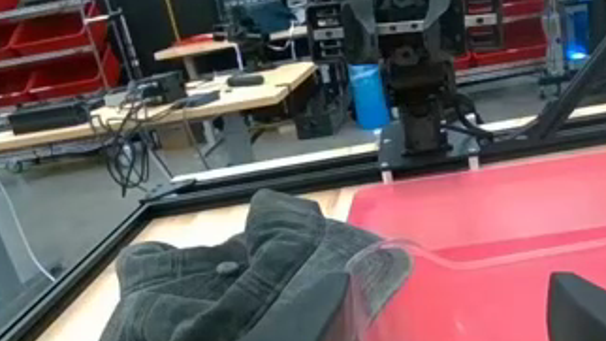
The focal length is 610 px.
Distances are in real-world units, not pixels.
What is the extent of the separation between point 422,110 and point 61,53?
4639 mm

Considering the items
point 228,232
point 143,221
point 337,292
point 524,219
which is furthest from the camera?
point 143,221

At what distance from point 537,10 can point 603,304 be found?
4.190 meters

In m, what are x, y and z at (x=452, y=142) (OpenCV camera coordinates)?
(0.193, -0.036, 0.764)

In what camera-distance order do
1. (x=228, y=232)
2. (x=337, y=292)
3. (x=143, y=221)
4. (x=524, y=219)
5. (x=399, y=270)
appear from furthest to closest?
(x=143, y=221), (x=228, y=232), (x=524, y=219), (x=399, y=270), (x=337, y=292)

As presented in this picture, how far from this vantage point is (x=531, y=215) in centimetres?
54.6

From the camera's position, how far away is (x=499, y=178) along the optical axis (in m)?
0.546

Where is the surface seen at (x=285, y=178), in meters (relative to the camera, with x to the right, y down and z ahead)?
(-0.021, 0.011, 0.842)

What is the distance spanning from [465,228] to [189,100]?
1.876 m

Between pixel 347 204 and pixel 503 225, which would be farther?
pixel 347 204

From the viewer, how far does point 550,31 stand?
3.766m

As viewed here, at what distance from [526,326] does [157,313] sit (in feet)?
0.812

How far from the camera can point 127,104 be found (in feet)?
7.855

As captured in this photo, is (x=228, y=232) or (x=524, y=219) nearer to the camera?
(x=524, y=219)

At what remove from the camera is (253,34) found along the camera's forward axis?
362.5 centimetres

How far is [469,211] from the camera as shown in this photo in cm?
55.7

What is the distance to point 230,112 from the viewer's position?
2121 mm

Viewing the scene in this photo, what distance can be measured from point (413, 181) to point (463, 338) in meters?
0.198

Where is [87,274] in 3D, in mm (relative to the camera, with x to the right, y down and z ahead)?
(-221, 109, 672)

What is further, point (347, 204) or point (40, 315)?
point (347, 204)

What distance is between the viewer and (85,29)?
4.834 meters

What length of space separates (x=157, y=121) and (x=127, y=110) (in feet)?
0.772

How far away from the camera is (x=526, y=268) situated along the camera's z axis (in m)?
0.364
